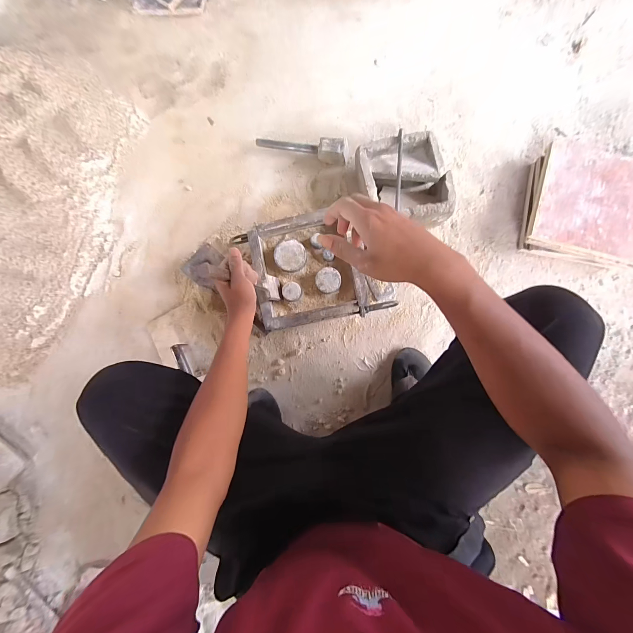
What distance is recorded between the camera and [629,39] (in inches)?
27.30

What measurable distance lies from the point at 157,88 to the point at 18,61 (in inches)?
18.19

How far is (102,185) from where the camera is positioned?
32.82 inches

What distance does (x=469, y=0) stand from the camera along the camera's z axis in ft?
2.417

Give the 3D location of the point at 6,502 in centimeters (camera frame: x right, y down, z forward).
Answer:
(-87.4, 52.6, 76.4)

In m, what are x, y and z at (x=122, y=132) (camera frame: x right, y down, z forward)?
(-0.611, -0.579, 0.852)

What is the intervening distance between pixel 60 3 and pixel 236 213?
994mm

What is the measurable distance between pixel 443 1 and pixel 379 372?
103.4 cm

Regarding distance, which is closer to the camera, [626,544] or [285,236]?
[626,544]

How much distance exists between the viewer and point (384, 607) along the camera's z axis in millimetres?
197

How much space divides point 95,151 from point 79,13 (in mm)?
502

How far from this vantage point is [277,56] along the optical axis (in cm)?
79.6

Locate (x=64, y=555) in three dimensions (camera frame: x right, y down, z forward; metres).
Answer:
(-0.708, 0.671, 0.761)

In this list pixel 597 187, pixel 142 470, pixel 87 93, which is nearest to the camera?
pixel 142 470

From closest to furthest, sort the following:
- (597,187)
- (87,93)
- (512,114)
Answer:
1. (597,187)
2. (512,114)
3. (87,93)

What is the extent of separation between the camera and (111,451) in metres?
0.385

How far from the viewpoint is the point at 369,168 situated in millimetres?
650

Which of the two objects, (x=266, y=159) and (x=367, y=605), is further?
(x=266, y=159)

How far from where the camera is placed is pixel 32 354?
0.794 m

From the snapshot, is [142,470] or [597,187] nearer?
[142,470]

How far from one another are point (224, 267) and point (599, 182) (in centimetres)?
86.4

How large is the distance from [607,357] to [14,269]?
1631mm

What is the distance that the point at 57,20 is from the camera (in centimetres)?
90.5
